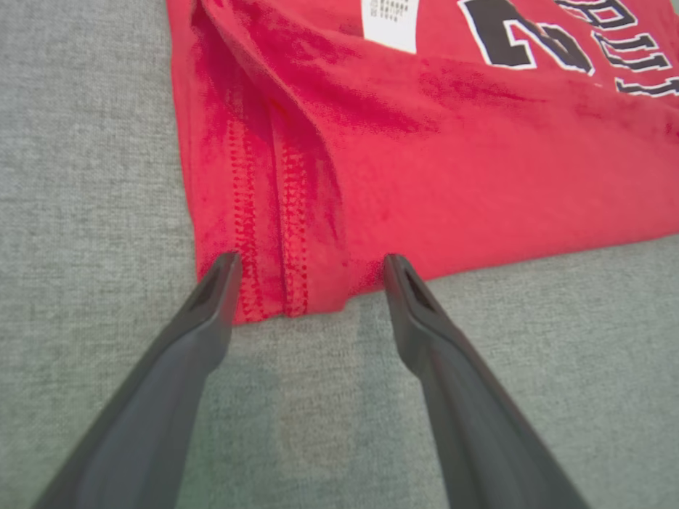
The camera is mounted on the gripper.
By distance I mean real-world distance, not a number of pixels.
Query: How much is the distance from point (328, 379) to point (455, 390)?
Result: 45 mm
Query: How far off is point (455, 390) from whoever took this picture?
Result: 69 mm
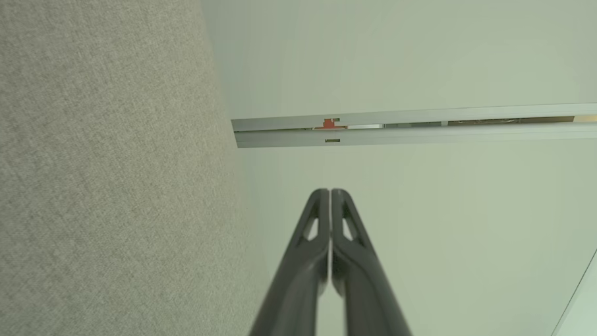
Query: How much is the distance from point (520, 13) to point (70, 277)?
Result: 757 mm
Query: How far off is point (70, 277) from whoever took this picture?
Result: 173 mm
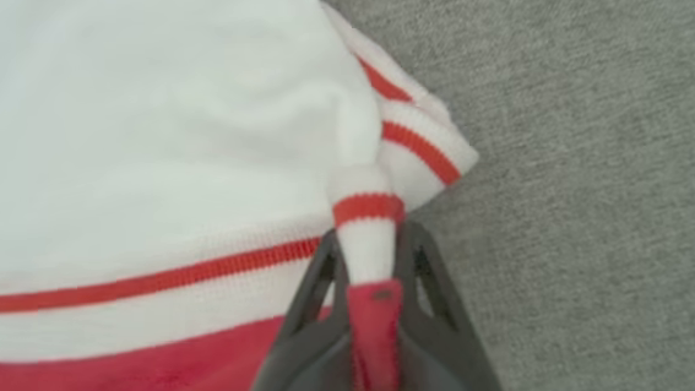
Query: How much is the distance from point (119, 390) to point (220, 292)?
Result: 34 mm
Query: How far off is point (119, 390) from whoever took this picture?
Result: 128 mm
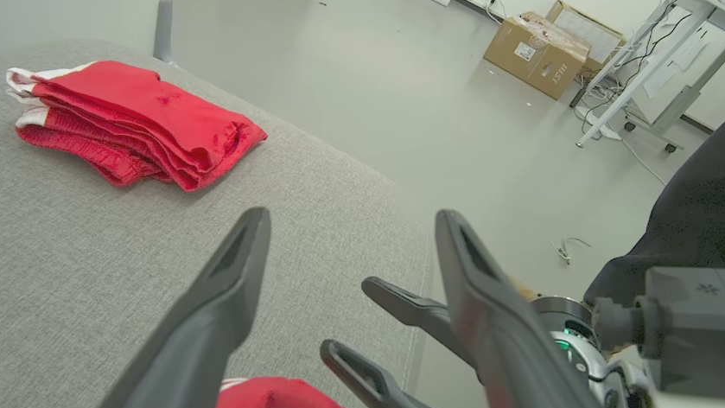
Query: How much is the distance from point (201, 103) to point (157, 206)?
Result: 149 mm
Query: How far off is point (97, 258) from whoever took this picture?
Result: 266 mm
